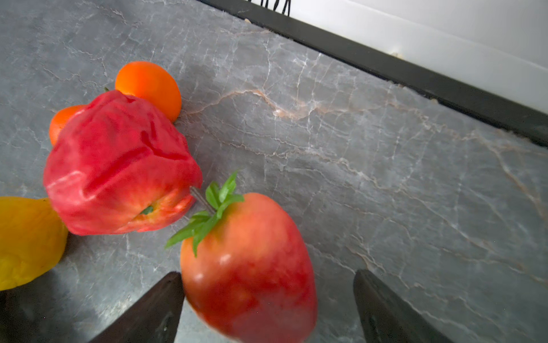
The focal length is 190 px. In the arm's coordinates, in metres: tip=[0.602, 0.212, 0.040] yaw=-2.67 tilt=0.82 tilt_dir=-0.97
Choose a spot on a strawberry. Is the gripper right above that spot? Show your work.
Strawberry: pixel (246, 237)
Going straight down, the gripper lands at: (269, 280)
Gap right in the picture ≈ -0.007 m
Gap up in the picture ≈ 0.018 m
Picture right, in the arm's axes = (cos(yaw), sin(yaw)) = (cos(-2.67), sin(-2.67)) = (-0.891, -0.454)
Picture up, in the arm's axes = (-sin(yaw), cos(yaw)) = (0.454, -0.891)
Move = gap right × picture right + gap up × picture up = -0.007 × (-0.891, -0.454) + 0.018 × (0.454, -0.891) = (0.014, -0.013) m
New position = tip + move = (0.602, 0.212) + (0.014, -0.013) = (0.616, 0.199) m
Distance to move = √(0.014² + (-0.013)²) = 0.019 m
Lined up (within 0.02 m)? 0.019 < 0.02, so yes
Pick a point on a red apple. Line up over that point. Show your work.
Red apple: pixel (118, 166)
Going straight down, the gripper lands at: (269, 280)
Gap right in the picture ≈ -0.064 m
Gap up in the picture ≈ 0.046 m
Picture right, in the arm's axes = (cos(yaw), sin(yaw)) = (cos(-2.67), sin(-2.67)) = (-0.891, -0.454)
Picture up, in the arm's axes = (-sin(yaw), cos(yaw)) = (0.454, -0.891)
Move = gap right × picture right + gap up × picture up = -0.064 × (-0.891, -0.454) + 0.046 × (0.454, -0.891) = (0.078, -0.012) m
New position = tip + move = (0.602, 0.212) + (0.078, -0.012) = (0.680, 0.200) m
Distance to move = √(0.078² + (-0.012)²) = 0.079 m
Lined up already (within 0.02 m)? 0.079 ≥ 0.02, so no
